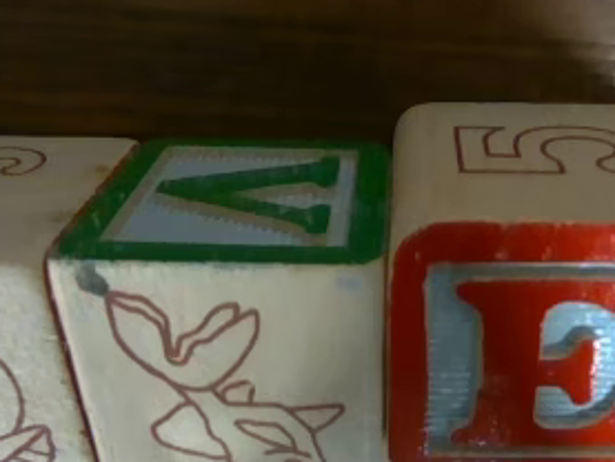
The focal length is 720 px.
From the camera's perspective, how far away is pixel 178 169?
81 millimetres

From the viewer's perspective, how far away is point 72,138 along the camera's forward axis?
3.56 inches

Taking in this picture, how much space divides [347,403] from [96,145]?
0.142 feet

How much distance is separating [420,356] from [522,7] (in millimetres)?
41

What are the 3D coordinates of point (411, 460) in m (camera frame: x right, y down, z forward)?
(0.011, 0.023, 0.071)

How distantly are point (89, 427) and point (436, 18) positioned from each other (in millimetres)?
57

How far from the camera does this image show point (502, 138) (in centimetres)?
7.3

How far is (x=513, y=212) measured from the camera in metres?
0.059

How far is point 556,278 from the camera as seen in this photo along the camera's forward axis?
0.059m

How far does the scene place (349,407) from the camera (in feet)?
0.225

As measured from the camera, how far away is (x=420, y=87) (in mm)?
84

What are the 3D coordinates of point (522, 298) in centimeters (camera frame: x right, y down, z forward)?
(1.9, 0.6, 6.0)

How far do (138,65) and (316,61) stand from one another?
2.1 cm

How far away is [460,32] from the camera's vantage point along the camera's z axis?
8.0 cm

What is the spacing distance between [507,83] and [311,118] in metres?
0.023

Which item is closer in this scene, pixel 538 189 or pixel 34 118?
pixel 538 189

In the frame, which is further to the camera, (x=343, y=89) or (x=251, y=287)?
(x=343, y=89)

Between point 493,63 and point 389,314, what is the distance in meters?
0.035

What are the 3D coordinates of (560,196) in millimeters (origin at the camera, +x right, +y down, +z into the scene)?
(22, -3, 60)

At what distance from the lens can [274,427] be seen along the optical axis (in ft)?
0.232

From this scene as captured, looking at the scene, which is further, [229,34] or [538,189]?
[229,34]
